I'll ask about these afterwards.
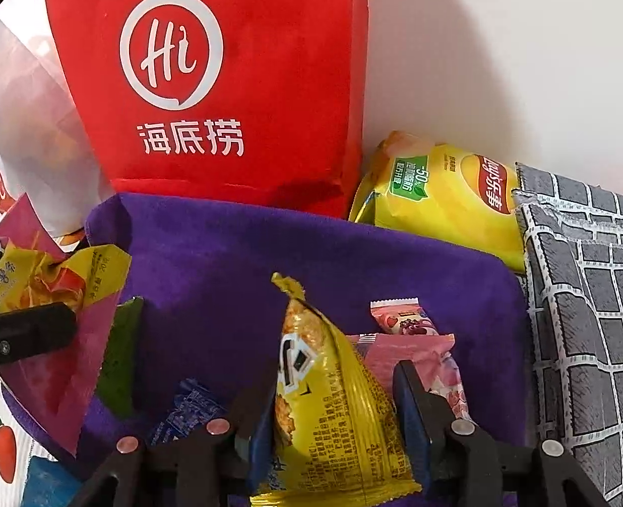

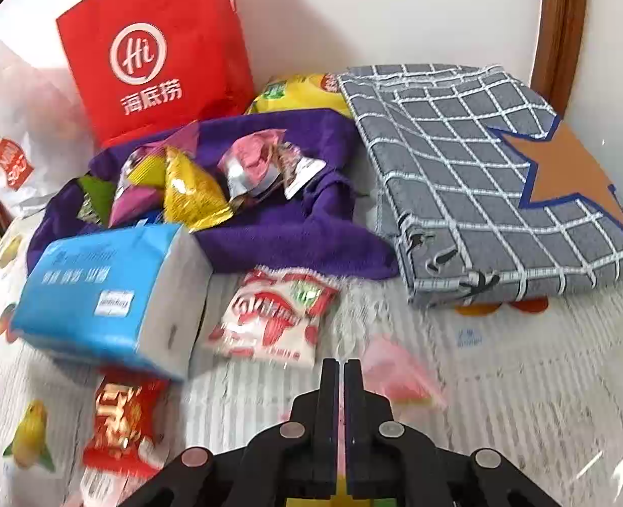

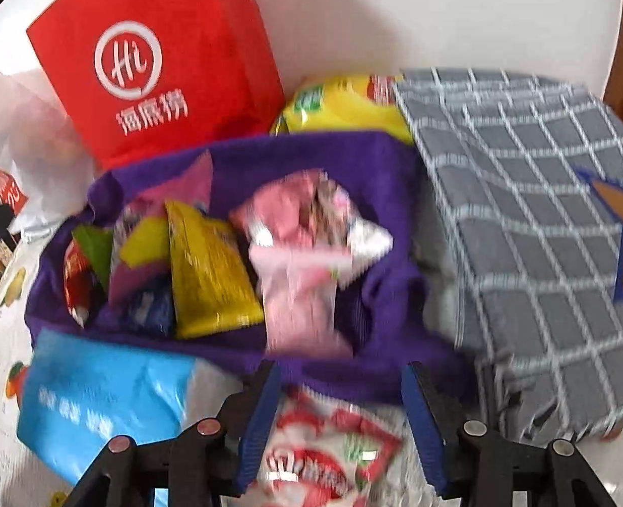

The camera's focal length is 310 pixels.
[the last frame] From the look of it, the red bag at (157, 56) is 21 cm from the camera.
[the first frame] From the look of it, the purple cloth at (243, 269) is 22 cm from the camera.
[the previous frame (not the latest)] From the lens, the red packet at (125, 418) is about 13 cm away.
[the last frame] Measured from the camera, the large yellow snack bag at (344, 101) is 28 cm away.
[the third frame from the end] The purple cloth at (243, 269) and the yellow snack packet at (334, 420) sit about 16 cm from each other.
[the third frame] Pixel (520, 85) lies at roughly 23 cm from the camera.
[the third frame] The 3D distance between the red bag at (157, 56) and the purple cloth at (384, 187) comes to 23 cm.
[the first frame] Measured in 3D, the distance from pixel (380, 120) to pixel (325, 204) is 12 cm.
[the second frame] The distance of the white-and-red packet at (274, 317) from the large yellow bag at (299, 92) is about 30 cm.
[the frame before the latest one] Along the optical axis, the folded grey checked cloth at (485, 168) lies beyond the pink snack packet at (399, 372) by 9 cm.
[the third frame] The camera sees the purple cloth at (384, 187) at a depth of 20 cm.
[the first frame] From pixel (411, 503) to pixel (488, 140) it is 30 cm.
